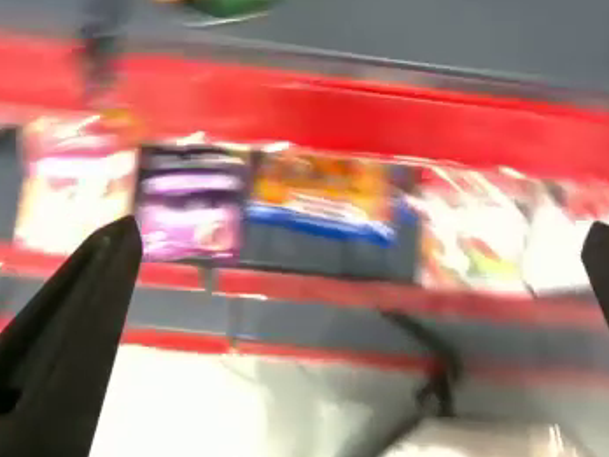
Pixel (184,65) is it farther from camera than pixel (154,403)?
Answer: no
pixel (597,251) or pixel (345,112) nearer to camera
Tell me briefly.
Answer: Pixel (597,251).
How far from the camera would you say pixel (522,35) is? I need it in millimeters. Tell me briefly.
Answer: I'd say 258 mm.
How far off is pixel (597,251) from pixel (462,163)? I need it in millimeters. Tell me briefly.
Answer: 154 mm
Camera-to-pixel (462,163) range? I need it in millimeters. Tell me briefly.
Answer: Somewhere near 270 mm.
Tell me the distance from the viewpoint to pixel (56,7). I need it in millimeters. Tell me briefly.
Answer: Somewhere near 253 mm.
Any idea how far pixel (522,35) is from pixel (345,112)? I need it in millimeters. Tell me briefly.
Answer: Estimated: 87 mm.
